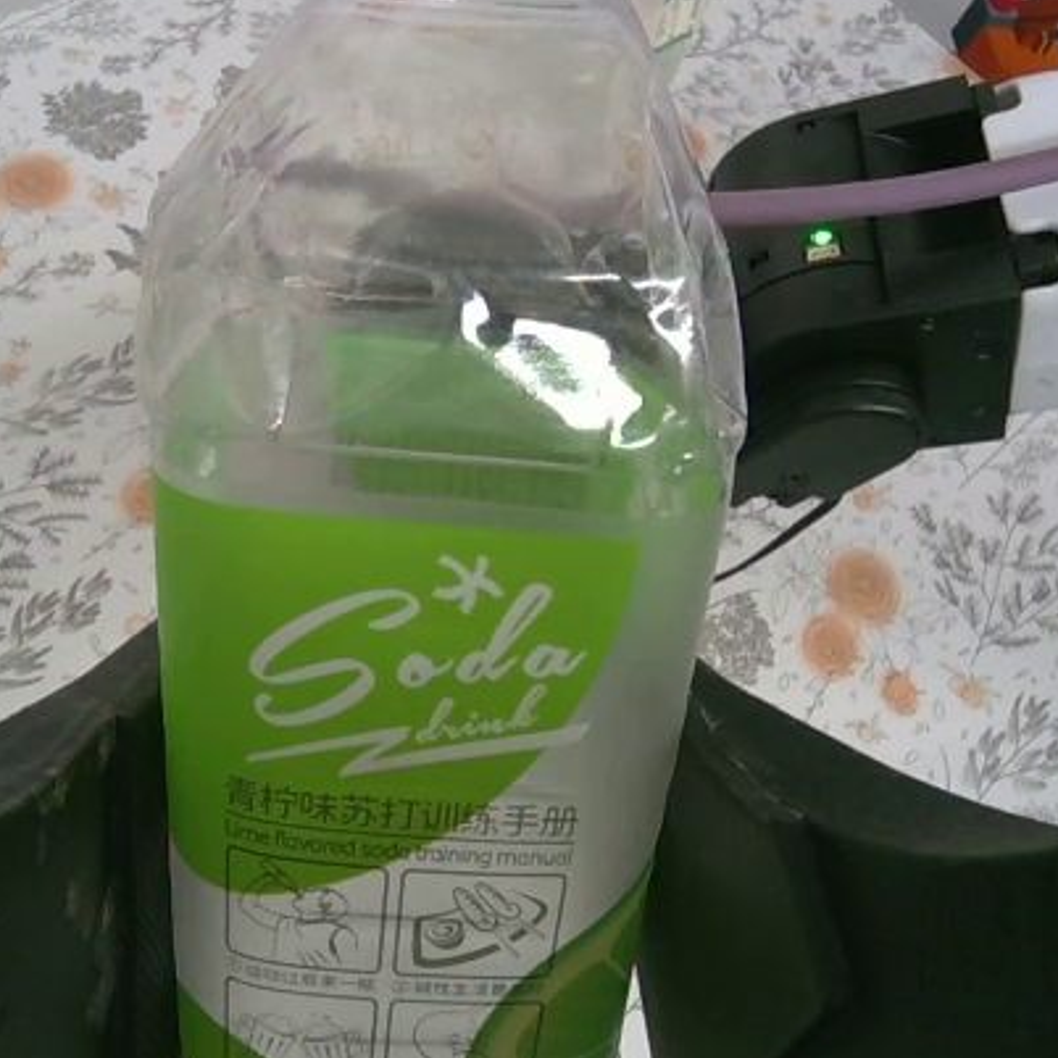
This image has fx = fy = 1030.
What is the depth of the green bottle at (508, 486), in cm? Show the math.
Real span ≈ 4.9 cm
Edges: (156, 486), (727, 486)
Apparent span = 727 - 156 = 571 px
Depth = focal length · real span / apparent span = 1030 · 4.9 / 571 = 8.8 cm
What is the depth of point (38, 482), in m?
0.477
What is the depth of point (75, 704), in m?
0.101
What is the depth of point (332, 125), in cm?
8.9
